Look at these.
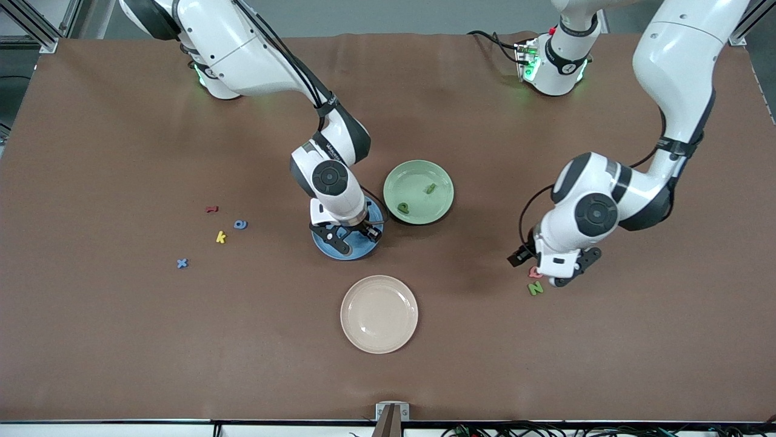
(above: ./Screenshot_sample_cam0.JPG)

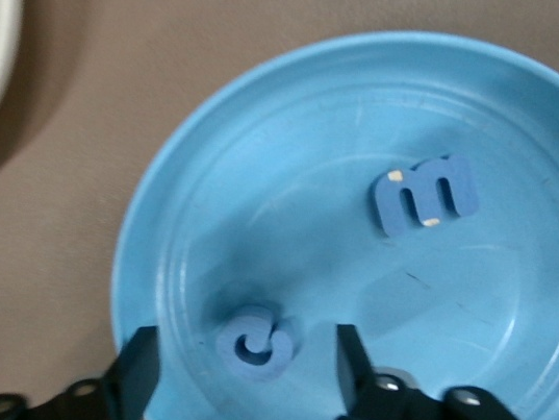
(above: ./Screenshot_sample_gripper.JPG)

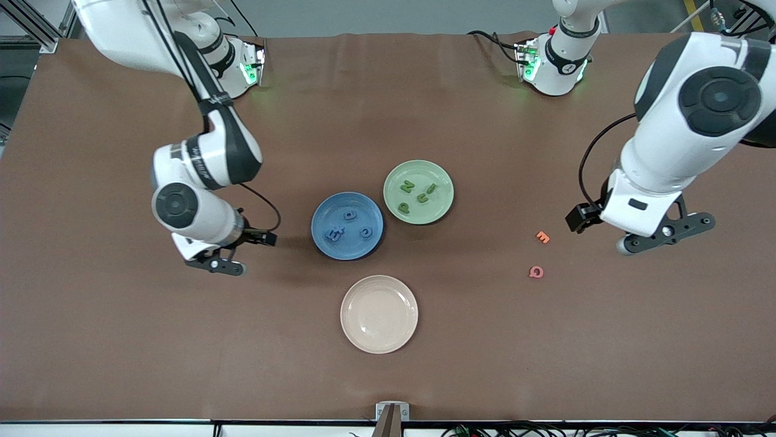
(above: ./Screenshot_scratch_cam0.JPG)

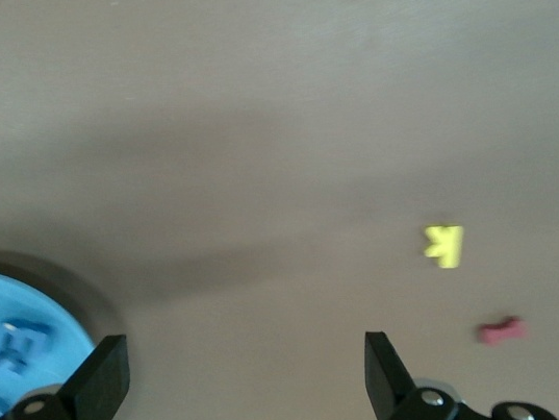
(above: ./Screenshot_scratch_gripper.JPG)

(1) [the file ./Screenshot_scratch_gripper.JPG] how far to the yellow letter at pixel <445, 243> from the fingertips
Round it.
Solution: Approximately 0.19 meters
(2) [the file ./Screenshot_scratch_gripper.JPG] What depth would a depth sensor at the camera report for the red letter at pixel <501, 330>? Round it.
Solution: Approximately 0.32 meters
